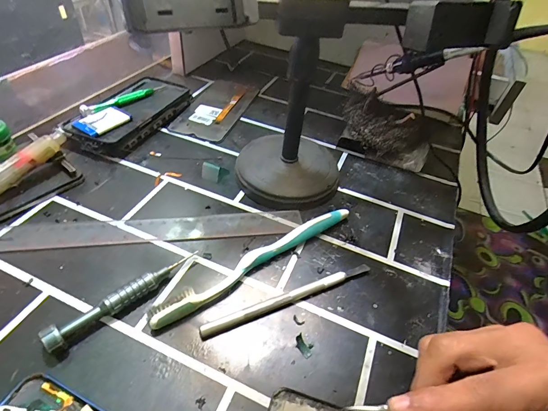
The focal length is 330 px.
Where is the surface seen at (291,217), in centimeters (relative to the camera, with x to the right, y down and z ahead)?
(1.7, 1.2, 30.7)

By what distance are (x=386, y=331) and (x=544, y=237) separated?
5.141ft

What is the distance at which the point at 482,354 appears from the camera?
0.589 feet

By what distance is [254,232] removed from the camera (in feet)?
0.960

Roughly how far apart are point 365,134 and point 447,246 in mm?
143

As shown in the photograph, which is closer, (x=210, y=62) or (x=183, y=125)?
(x=183, y=125)

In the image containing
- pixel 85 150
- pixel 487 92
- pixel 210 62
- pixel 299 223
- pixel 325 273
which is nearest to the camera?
pixel 325 273

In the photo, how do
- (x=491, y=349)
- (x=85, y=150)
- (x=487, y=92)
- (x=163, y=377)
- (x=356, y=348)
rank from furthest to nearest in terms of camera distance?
(x=487, y=92)
(x=85, y=150)
(x=356, y=348)
(x=163, y=377)
(x=491, y=349)

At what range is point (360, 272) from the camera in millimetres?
268

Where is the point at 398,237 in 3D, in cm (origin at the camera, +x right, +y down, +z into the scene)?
(11.3, 2.9, 30.2)

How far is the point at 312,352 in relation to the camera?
0.226 m

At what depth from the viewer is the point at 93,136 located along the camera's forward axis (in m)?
0.339

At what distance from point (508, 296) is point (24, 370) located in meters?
1.434

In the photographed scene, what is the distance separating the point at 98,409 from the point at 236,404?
0.254 feet

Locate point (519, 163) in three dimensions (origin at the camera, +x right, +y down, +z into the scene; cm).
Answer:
(161.8, -27.4, 217.6)

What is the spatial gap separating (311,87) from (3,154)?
384 millimetres

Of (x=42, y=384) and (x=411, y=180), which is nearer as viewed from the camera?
(x=42, y=384)

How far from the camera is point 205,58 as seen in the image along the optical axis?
1.551ft

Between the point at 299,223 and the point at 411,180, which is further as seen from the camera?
the point at 411,180

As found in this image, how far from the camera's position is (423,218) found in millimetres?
323

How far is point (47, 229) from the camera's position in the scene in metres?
0.279

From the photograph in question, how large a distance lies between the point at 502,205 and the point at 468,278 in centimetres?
54.9

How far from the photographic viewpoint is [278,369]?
21.6 cm
